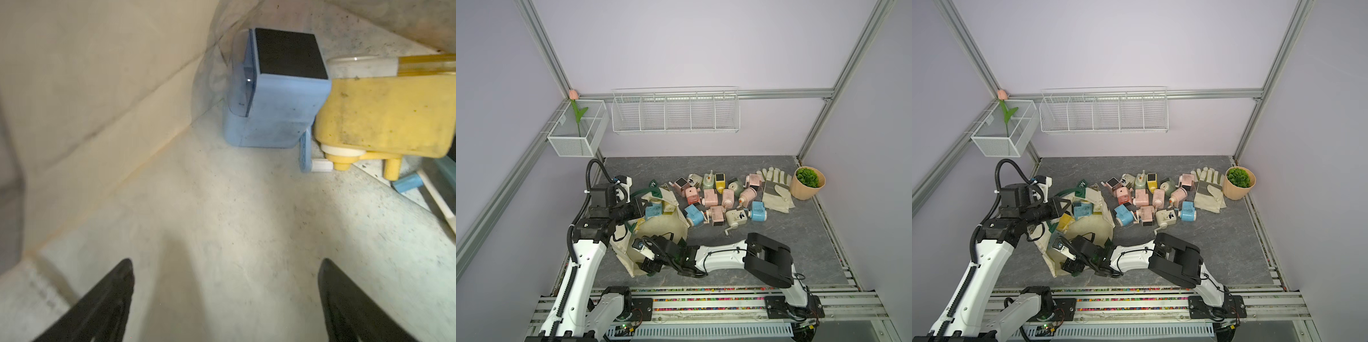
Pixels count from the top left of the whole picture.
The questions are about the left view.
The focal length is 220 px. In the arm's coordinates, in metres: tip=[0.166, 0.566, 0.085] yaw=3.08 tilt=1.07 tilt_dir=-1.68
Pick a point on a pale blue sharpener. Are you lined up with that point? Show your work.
Pale blue sharpener: pixel (275, 95)
Where the gripper would land, going straight down: (216, 287)
Error right in the image ≈ 0.031 m
Error up in the image ≈ 0.096 m
Image right, in the arm's axes = (cos(yaw), sin(yaw)) = (cos(3.08), sin(3.08)) = (-0.998, 0.062)
Image up, in the arm's axes = (-sin(yaw), cos(yaw)) = (-0.062, -0.998)
Move = error right × image right + error up × image up = 0.031 × (-0.998, 0.062) + 0.096 × (-0.062, -0.998) = (-0.037, -0.094) m
Target = tip + move = (0.166, 0.566) + (-0.037, -0.094) = (0.129, 0.472) m
Length of the move = √((-0.037)² + (-0.094)²) = 0.101 m
Lined up (within 0.02 m)? 0.101 ≥ 0.02, so no
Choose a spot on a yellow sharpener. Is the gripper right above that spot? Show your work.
Yellow sharpener: pixel (389, 114)
Where the gripper would land, going straight down: (216, 287)
Error right in the image ≈ 0.122 m
Error up in the image ≈ 0.101 m
Image right, in the arm's axes = (cos(yaw), sin(yaw)) = (cos(3.08), sin(3.08)) = (-0.998, 0.062)
Image up, in the arm's axes = (-sin(yaw), cos(yaw)) = (-0.062, -0.998)
Move = error right × image right + error up × image up = 0.122 × (-0.998, 0.062) + 0.101 × (-0.062, -0.998) = (-0.128, -0.093) m
Target = tip + move = (0.166, 0.566) + (-0.128, -0.093) = (0.038, 0.473) m
Length of the move = √((-0.128)² + (-0.093)²) = 0.158 m
Lined up (within 0.02 m)? 0.158 ≥ 0.02, so no
